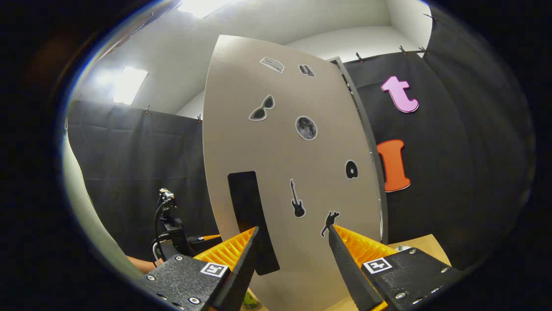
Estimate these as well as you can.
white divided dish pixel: Can't see any white divided dish
the pale sticker-covered cabinet door located at [290, 172] camera distance: 0.209 m
